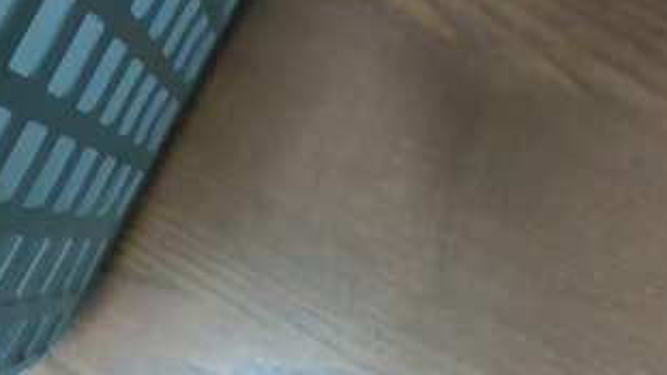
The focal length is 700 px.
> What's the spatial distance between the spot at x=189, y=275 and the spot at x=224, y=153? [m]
0.07
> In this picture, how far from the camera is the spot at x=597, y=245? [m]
0.36
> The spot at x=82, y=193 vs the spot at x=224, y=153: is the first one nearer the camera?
yes
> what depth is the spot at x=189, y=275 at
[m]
0.38
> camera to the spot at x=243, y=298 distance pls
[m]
0.37
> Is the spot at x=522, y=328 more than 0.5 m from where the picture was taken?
no
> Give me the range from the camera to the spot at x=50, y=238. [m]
0.28
